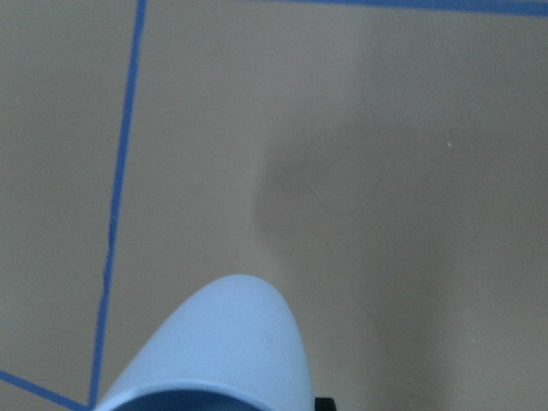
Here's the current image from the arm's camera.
- What's the distance to the spot at pixel (437, 366) from the camera position? I need it in cm.
- 28.6cm
- Estimate depth: the spot at pixel (388, 122). I need it in cm.
- 28.6cm
- What's the range from the camera to the spot at pixel (540, 350)? I need it in cm.
- 26.7cm
- Work out how far the spot at pixel (540, 350) is from the spot at pixel (446, 380). I need it in cm.
- 6.6cm
- Looking at this photo, is the spot at pixel (173, 113) or the spot at pixel (446, 380) farther from where the picture was taken?
- The spot at pixel (173, 113)
- Depth estimate for the spot at pixel (87, 100), please. I need it in cm.
- 36.5cm
